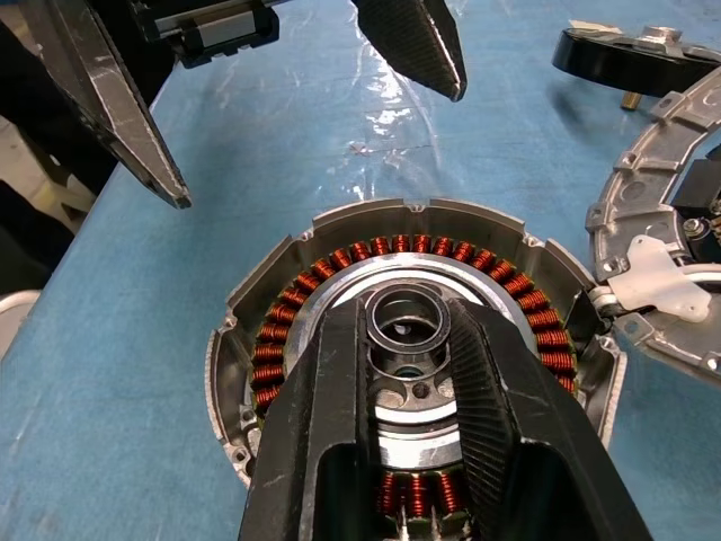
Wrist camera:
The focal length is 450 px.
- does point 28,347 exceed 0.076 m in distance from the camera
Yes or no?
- Yes.
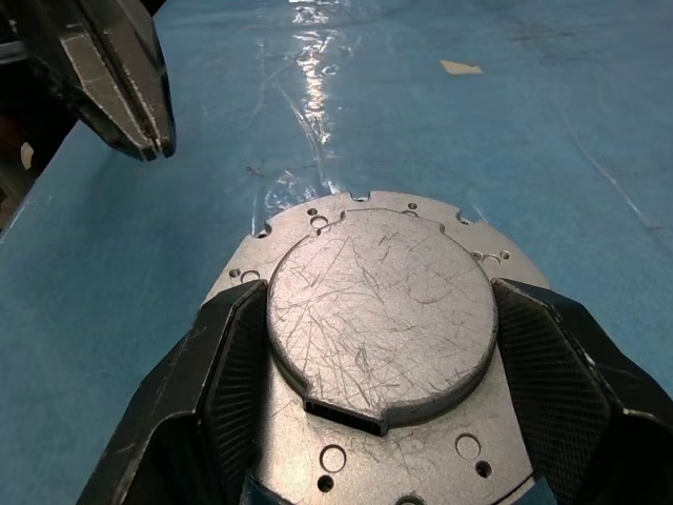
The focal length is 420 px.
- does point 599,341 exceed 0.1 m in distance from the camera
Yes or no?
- No.
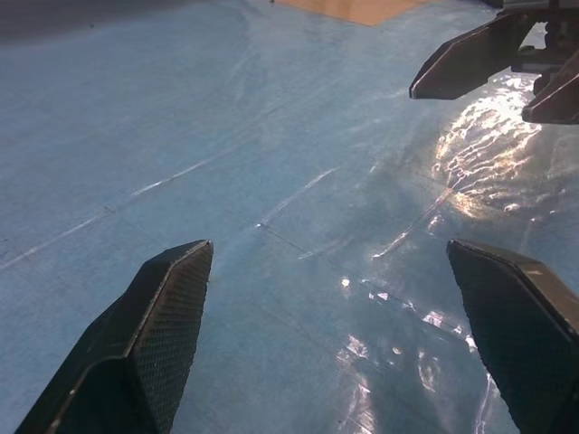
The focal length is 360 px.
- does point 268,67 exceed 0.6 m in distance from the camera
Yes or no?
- No.
